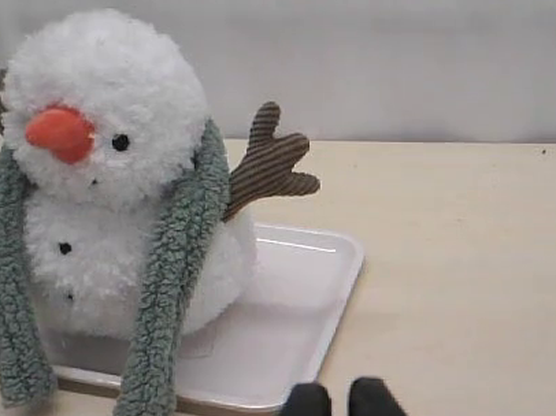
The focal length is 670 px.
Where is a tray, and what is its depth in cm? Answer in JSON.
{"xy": [241, 364], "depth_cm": 41.0}
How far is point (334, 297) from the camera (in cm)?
46.3
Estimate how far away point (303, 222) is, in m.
0.56
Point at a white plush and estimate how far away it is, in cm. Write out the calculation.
Position in the image: (102, 63)
Opposite edges: (34, 297), (134, 19)
Apparent span = √((134 − 34)² + (297 − 19)²) = 295 px
Real span ≈ 16.0 cm
Distance from the camera = focal length × real span ÷ apparent span = 670 × 16.0 ÷ 295 = 36.3 cm
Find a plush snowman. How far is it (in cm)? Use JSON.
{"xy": [114, 231], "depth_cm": 36.3}
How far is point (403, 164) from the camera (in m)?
0.65
